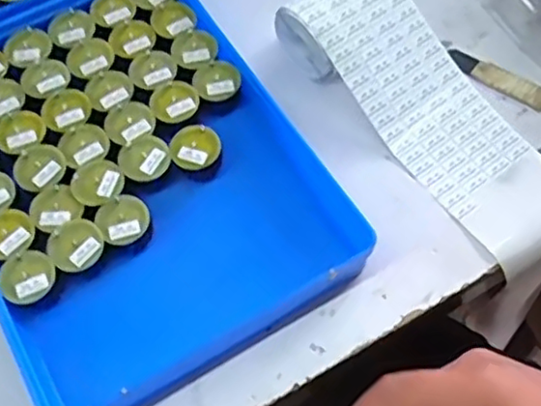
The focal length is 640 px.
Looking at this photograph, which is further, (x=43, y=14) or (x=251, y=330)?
(x=43, y=14)

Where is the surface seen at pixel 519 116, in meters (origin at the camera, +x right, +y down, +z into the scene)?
(0.196, -0.068, 0.495)

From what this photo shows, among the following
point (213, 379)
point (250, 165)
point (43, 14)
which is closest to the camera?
point (213, 379)

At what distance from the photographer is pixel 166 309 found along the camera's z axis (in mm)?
443

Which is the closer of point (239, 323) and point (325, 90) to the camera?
point (239, 323)

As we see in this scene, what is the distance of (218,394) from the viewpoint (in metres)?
0.409

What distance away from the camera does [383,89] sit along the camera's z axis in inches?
19.30

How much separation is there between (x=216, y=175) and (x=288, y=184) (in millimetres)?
53

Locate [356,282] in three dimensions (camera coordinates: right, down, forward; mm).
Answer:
(60, 55, 438)

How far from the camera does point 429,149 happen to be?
48.4 cm

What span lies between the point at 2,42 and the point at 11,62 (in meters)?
0.021

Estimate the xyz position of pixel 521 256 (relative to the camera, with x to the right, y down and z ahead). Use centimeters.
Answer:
(17.9, 3.8, 44.3)

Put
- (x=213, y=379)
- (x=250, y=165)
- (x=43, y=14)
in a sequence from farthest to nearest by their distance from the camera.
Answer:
1. (x=43, y=14)
2. (x=250, y=165)
3. (x=213, y=379)

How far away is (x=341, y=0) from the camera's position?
0.496 meters

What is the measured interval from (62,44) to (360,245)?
286 mm

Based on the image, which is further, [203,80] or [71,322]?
[203,80]

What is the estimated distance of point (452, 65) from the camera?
0.505m

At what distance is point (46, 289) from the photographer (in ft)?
1.371

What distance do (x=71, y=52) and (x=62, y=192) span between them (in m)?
0.126

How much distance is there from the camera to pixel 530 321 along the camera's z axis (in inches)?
30.64

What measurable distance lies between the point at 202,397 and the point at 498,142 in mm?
288

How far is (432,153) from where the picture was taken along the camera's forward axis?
0.482 metres

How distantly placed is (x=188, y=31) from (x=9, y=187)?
0.590 feet
